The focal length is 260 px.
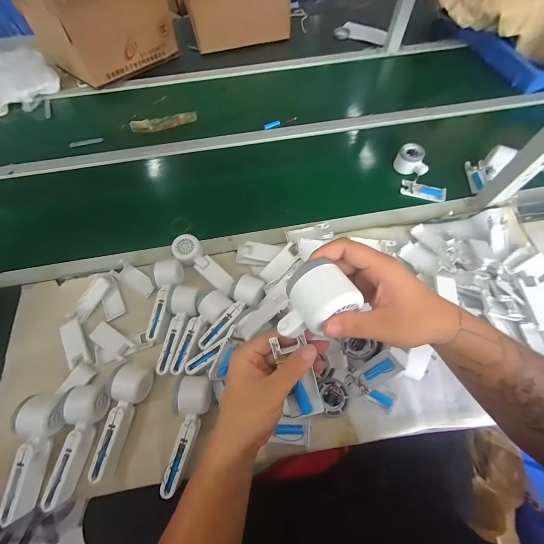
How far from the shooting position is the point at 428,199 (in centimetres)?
63.5

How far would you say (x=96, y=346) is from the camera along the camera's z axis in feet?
1.625

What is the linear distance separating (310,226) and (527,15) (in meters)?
0.881

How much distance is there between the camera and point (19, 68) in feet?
2.652

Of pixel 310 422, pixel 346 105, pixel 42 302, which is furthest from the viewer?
pixel 346 105

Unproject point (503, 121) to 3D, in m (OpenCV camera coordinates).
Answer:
(0.678, -0.440, 0.748)

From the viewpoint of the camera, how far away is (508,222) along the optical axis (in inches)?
21.99

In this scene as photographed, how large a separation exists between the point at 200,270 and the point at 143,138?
21.19 inches

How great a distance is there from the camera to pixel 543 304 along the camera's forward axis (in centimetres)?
47.4

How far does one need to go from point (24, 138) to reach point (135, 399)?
0.882 metres

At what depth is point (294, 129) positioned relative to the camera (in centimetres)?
75.9

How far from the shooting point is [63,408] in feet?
1.360

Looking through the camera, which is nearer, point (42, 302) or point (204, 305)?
point (204, 305)

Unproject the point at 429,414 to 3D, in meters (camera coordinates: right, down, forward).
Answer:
(0.273, 0.247, 0.445)

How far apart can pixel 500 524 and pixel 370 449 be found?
11.19 inches

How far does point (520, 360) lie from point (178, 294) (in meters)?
0.487

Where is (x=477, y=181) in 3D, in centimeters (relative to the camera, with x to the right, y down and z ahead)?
(51.6, -22.8, 64.3)

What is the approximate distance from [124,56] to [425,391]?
123.1cm

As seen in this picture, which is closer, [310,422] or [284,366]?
[284,366]

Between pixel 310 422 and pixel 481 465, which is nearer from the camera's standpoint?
pixel 310 422

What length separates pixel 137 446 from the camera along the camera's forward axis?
442 mm

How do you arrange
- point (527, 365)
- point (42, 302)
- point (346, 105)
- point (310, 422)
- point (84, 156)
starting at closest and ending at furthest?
point (527, 365), point (310, 422), point (42, 302), point (84, 156), point (346, 105)

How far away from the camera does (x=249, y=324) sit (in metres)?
0.455
